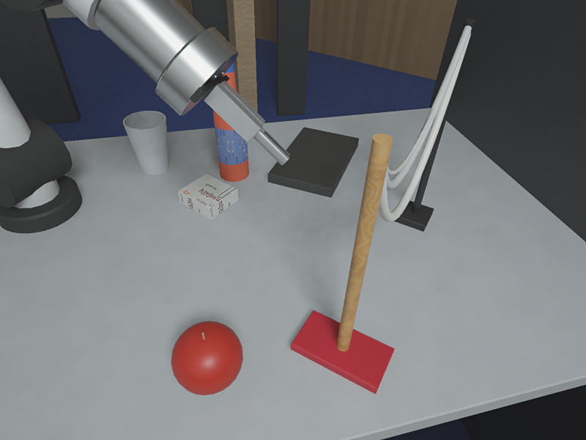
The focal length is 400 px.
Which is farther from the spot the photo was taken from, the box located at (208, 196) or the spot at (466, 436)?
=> the spot at (466, 436)
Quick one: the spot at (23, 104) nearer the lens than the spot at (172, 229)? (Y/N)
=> N
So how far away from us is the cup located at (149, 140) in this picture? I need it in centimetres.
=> 76.0 cm
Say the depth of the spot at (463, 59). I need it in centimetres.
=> 54.5 cm
